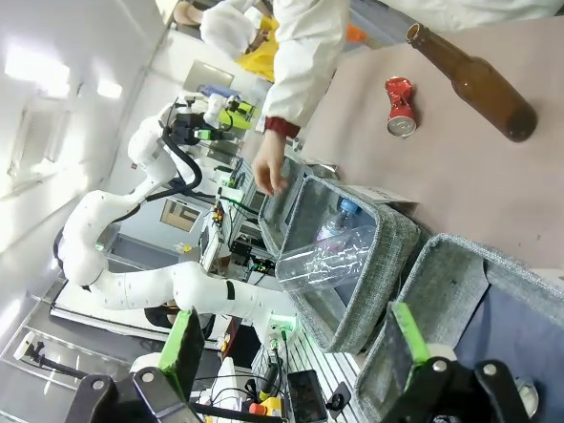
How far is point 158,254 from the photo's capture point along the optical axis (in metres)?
4.69

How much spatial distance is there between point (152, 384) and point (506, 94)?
399mm

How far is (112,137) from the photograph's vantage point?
4.68 meters

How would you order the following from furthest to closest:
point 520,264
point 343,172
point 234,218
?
point 234,218 → point 343,172 → point 520,264

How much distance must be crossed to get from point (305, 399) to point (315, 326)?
282 millimetres

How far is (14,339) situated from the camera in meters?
2.73

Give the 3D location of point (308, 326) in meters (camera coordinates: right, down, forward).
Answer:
(0.044, 0.188, 0.546)

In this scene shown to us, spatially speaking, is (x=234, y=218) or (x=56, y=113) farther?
(x=56, y=113)

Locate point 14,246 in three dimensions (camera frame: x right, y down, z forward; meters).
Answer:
(-2.661, 0.323, 2.710)

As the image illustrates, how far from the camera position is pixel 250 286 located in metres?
1.06

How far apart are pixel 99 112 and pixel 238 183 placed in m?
2.58

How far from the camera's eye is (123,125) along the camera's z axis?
5.07m

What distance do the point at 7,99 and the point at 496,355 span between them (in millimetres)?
3177

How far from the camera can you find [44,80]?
2486 mm

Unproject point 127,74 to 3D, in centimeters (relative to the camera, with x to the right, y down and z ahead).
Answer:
(-224.6, -200.2, 444.0)

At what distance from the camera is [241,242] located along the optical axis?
2761 millimetres

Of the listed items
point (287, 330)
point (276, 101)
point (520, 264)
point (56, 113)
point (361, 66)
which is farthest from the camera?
point (56, 113)

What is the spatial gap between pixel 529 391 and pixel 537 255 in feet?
0.46

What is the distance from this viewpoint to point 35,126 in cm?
260.2

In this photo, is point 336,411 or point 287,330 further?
point 287,330

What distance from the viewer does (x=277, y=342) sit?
1.04 meters

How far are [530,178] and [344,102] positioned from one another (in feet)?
2.19

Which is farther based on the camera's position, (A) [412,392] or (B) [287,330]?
(B) [287,330]
